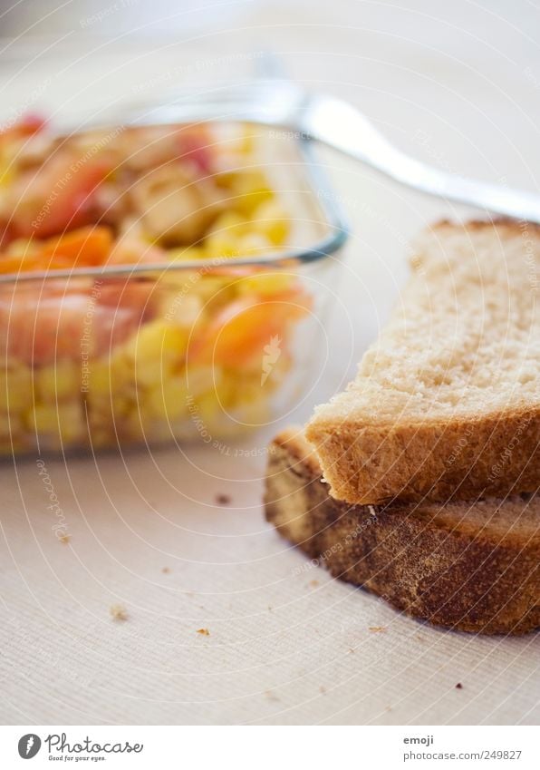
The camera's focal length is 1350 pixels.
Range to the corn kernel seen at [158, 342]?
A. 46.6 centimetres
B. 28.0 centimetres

B

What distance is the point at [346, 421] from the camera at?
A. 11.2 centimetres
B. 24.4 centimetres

B

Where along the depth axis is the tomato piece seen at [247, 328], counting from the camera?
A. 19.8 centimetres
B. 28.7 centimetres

B

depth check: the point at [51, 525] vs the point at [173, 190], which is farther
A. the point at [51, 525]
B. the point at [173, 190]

B

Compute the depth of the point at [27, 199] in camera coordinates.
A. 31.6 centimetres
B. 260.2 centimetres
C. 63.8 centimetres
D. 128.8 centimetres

A

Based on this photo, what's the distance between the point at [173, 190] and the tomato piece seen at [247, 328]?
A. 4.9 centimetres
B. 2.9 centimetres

A

